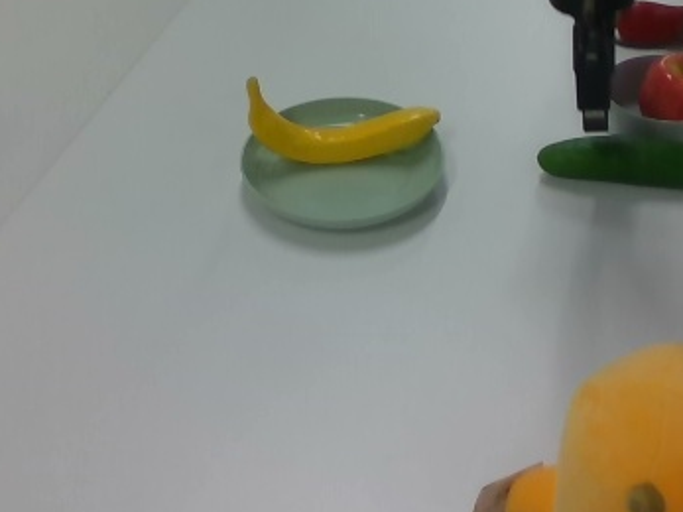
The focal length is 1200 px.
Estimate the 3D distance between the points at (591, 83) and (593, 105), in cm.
2.5
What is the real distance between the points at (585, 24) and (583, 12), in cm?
1.2
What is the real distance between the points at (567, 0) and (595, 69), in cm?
6.1
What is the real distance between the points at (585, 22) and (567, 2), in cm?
2.3
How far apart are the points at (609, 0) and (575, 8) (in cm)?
2.7
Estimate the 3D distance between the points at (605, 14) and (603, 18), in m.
0.004
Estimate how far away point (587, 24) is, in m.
1.00
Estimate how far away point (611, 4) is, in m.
0.98
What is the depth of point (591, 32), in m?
1.00
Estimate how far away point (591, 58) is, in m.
0.98
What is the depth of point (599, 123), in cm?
104.6
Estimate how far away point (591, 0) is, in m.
0.98
